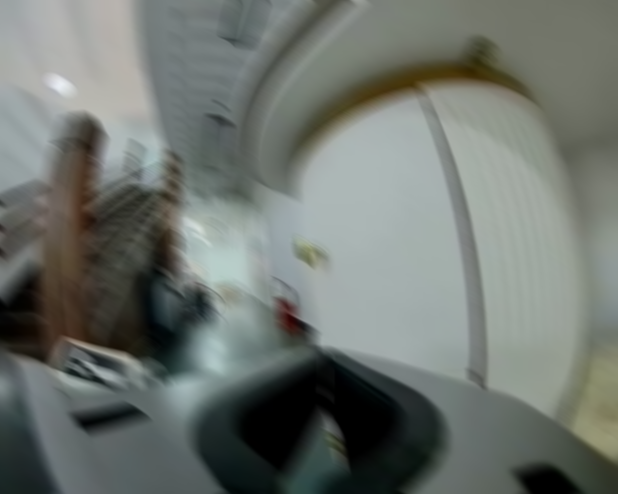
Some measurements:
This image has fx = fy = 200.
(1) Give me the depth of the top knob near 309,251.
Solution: 8.1in
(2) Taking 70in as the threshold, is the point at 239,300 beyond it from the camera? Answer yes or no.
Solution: yes
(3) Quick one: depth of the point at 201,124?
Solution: 95.7in
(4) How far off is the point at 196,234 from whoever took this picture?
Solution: 151.2in
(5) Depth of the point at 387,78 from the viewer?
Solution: 5.7in
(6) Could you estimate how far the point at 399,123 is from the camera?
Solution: 5.4in
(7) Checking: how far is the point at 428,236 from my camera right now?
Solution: 5.0in
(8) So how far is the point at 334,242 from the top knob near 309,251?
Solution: 1.1in
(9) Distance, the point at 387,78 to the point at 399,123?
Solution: 2.2in
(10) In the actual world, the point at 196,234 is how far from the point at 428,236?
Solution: 172.5in
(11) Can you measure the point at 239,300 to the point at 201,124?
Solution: 112.6in
